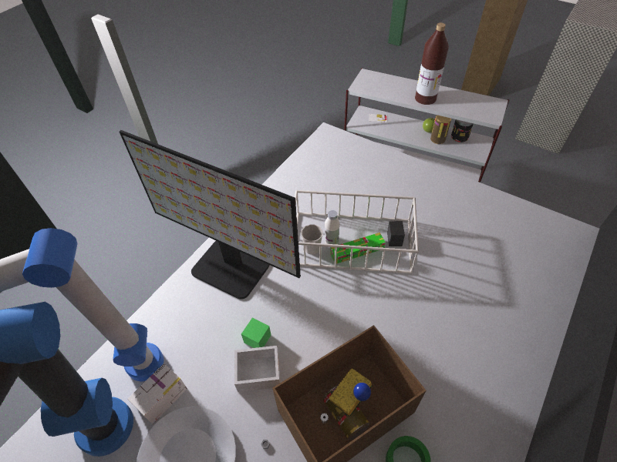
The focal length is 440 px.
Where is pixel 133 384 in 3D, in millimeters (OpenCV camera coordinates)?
(-485, 427, 1235)

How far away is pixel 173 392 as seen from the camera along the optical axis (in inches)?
46.04

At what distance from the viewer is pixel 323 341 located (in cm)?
130.2

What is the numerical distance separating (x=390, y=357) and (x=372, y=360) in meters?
0.137

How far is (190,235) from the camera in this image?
2.450 meters

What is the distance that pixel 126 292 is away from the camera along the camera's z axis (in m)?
2.230

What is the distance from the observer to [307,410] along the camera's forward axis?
117.9 centimetres

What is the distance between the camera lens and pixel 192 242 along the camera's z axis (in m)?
2.417

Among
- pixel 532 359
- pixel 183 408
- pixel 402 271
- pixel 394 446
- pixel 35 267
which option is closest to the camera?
pixel 35 267

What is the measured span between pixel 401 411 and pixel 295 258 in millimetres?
460

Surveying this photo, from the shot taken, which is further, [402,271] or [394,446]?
[402,271]

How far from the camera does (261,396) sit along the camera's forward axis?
1206 mm

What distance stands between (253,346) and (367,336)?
0.339 meters

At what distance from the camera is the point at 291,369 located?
1252 millimetres

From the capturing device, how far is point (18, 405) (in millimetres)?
1891

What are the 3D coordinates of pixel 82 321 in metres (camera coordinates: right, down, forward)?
(-1.085, 0.434, 2.133)

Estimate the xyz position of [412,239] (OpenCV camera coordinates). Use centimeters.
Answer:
(34.5, 2.9, 147.9)

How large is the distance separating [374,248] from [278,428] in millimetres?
574

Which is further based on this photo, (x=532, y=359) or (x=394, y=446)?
(x=532, y=359)

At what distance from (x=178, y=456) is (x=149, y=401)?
6.12 inches

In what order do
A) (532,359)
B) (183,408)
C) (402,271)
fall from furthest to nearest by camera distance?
1. (402,271)
2. (532,359)
3. (183,408)

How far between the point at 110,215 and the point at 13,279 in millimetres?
1813

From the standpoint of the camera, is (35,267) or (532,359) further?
(532,359)
